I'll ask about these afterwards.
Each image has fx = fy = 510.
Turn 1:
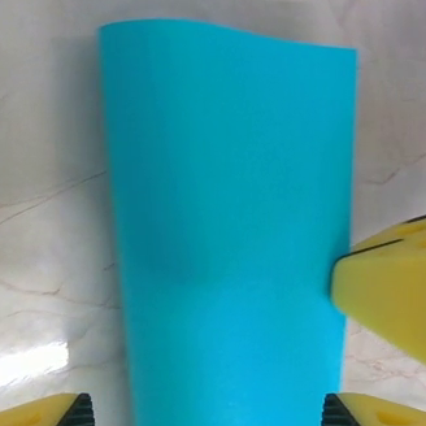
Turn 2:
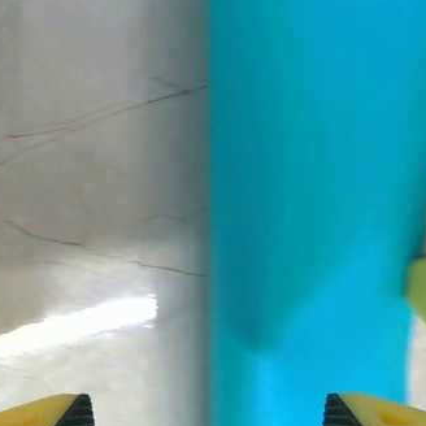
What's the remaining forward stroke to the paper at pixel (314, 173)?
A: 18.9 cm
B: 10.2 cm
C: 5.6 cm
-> C: 5.6 cm
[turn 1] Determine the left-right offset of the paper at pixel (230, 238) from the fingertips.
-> Right by 0.6 cm
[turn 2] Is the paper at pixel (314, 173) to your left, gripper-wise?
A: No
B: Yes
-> A: No
